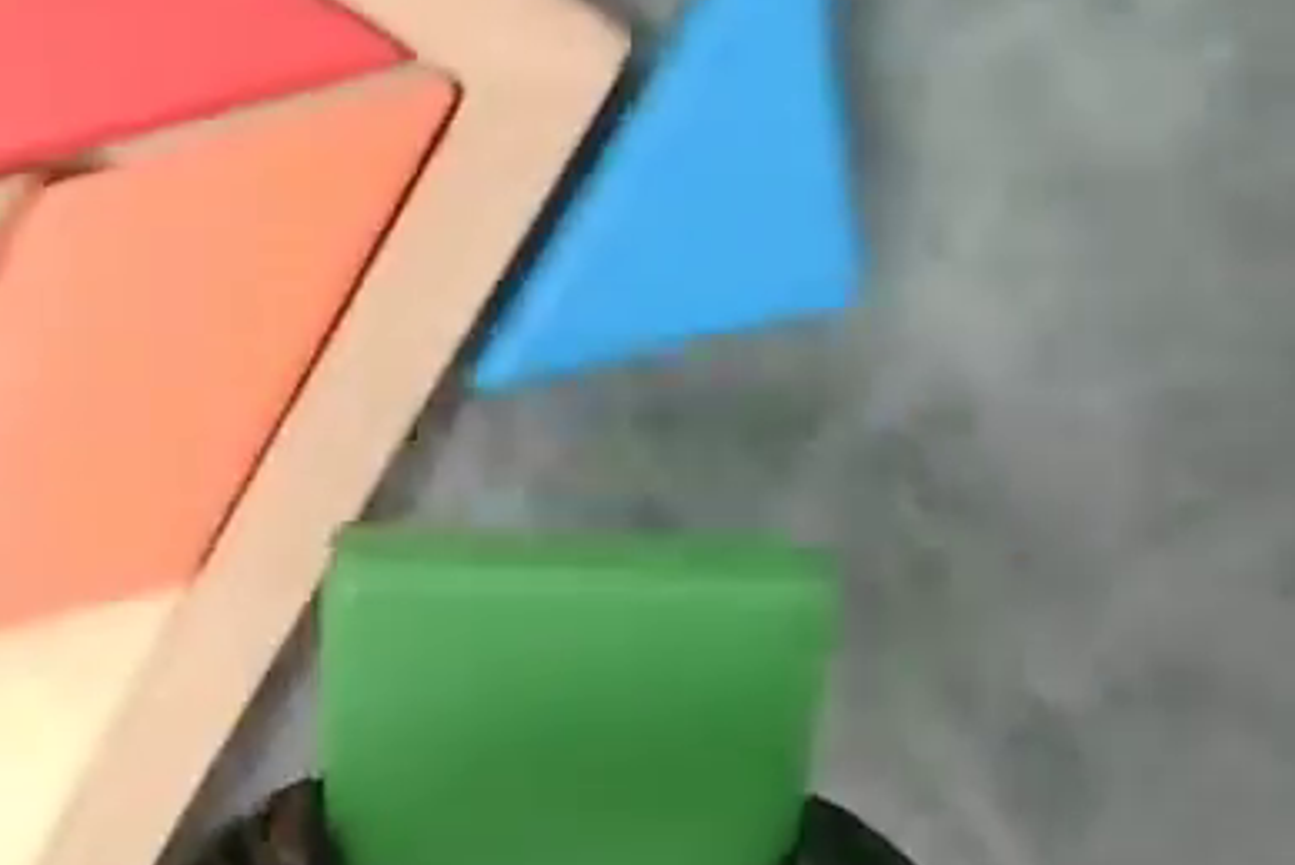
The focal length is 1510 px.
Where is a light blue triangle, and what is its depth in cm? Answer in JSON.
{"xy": [709, 151], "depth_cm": 12.8}
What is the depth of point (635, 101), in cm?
13.1
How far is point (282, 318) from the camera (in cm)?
13.1
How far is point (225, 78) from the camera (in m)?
0.122
